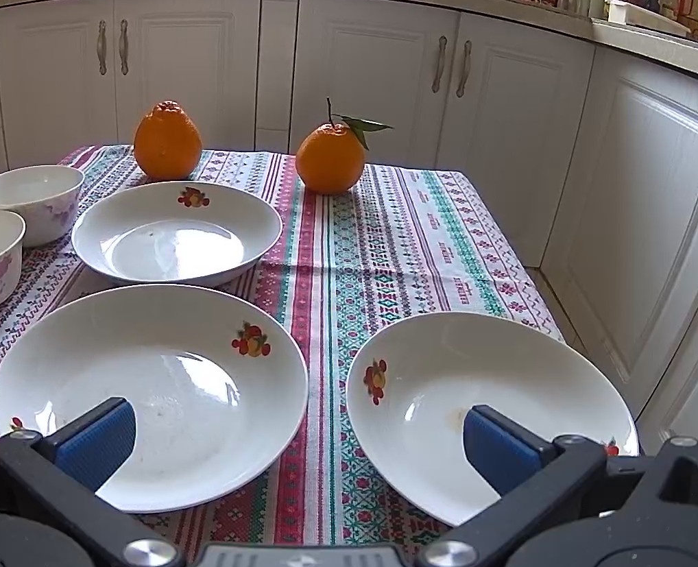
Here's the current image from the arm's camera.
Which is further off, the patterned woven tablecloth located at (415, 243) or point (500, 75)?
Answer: Point (500, 75)
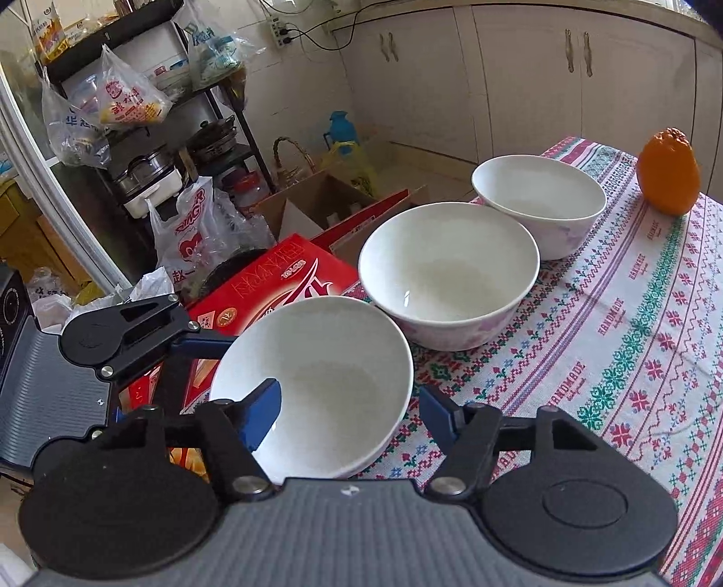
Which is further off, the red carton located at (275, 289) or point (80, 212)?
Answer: Point (80, 212)
